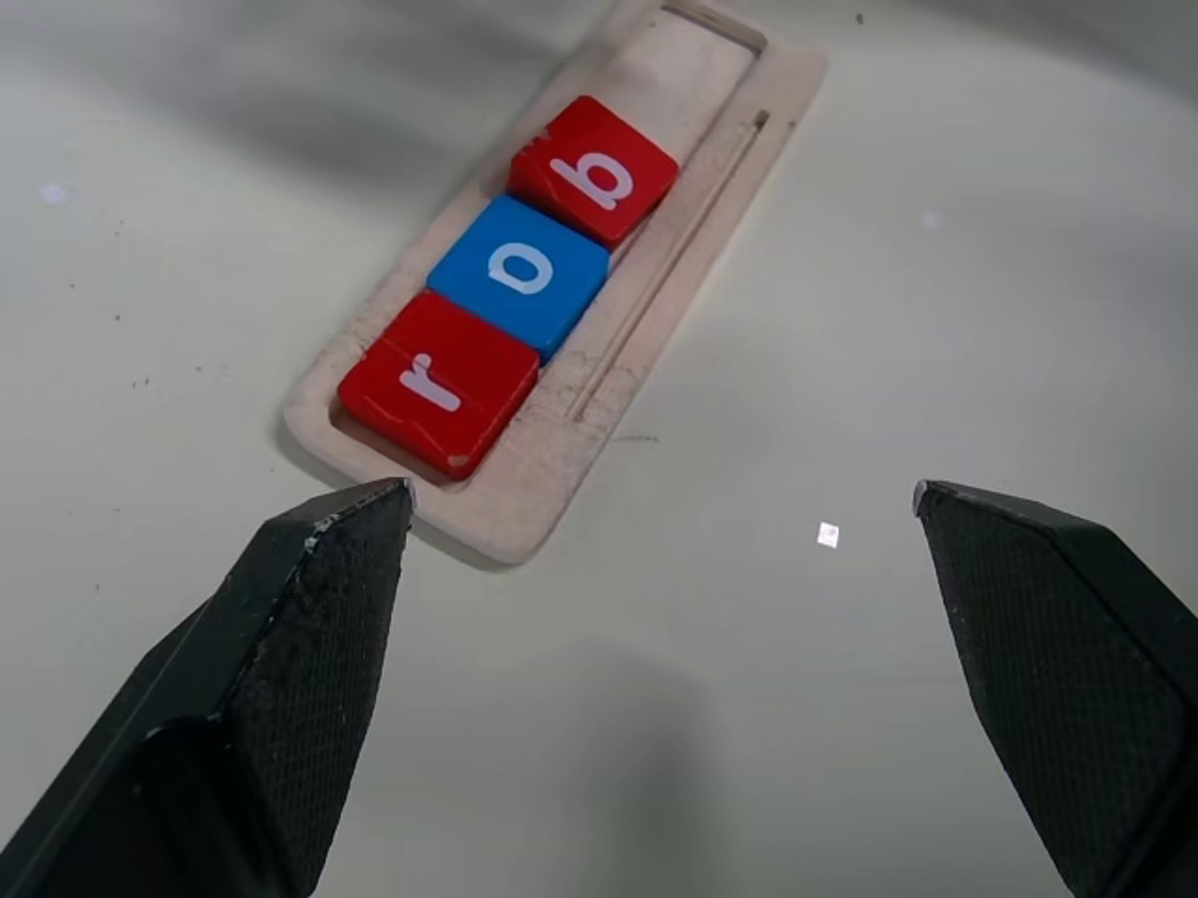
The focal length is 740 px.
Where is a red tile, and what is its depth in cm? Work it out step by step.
Position in the image: (442, 382)
Endpoints: (379, 340), (505, 424)
Size in the image = sqrt((505 - 379)**2 + (424 - 340)**2) = 151 px
Physical size ~ 3.1 cm
Depth = focal length * physical size / size in the image = 740 * 3.1 / 151 = 15.2 cm
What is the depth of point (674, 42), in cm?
20.3
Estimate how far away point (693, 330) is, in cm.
17.1
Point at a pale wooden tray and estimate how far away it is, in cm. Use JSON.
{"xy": [693, 75], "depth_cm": 19.9}
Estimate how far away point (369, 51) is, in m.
0.189
